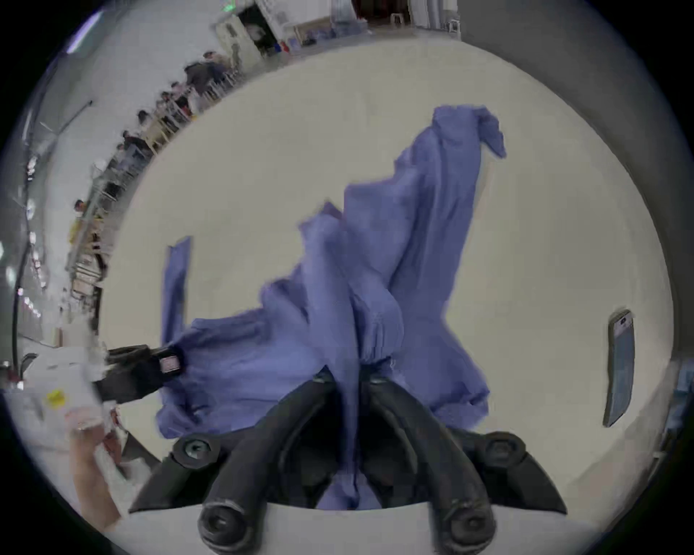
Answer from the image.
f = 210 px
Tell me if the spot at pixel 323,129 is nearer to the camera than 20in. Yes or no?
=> yes
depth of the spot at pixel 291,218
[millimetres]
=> 265
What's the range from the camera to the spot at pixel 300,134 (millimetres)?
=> 323
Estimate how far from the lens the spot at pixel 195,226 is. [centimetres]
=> 33.4
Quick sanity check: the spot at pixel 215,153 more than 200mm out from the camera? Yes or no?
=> yes
